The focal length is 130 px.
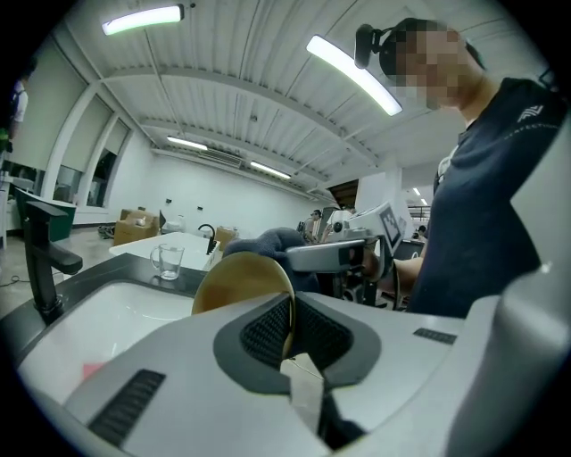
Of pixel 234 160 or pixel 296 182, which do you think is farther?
pixel 296 182

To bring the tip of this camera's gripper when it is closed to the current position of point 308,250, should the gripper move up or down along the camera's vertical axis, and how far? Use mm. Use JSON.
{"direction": "up", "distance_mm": 30}

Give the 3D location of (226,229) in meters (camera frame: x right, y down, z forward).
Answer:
(-1.834, 0.053, 3.805)

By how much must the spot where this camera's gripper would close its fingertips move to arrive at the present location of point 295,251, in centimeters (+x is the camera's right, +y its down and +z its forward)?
(0.0, -2.9, 3.0)

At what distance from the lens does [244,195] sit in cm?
455.3

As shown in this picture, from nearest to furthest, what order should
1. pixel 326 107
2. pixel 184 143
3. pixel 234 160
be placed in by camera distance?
pixel 326 107 < pixel 184 143 < pixel 234 160

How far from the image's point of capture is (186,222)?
390.6cm

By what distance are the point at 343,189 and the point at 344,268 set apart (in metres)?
4.478

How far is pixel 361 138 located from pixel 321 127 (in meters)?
0.844

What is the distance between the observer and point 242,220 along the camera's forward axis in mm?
4576

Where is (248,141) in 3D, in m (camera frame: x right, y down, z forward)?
(-0.993, -2.185, 2.992)

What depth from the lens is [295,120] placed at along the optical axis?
2076mm

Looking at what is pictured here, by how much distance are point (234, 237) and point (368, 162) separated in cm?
398.7

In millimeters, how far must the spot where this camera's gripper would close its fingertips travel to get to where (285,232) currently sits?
65

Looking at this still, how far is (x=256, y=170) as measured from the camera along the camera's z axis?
4415 mm

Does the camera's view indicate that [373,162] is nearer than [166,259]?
No

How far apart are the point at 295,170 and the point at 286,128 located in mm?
1334

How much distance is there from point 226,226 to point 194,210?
1.201 m

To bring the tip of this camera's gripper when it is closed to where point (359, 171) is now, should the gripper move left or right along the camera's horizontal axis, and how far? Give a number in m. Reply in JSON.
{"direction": "right", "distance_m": 1.641}

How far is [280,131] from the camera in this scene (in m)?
2.465

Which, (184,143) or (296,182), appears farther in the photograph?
(296,182)

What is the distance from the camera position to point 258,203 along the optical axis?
473.8 cm

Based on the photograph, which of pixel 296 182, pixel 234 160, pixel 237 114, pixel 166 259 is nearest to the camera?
pixel 166 259

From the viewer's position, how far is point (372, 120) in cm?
157.1

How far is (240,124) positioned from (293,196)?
3.217m

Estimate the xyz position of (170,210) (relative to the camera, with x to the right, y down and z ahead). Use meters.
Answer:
(-3.907, -0.598, 3.663)

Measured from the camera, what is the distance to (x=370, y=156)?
2281mm
